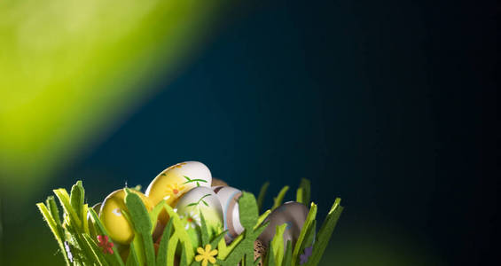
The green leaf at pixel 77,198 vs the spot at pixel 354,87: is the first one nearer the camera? Yes
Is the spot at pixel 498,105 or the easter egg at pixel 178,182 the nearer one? It's the easter egg at pixel 178,182.
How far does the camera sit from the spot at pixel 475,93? 75.9 centimetres or so.
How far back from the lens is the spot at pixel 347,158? The camera is 81.7 centimetres from the spot at pixel 347,158.
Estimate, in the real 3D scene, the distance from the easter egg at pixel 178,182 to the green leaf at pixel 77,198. Just about 8.2 centimetres.
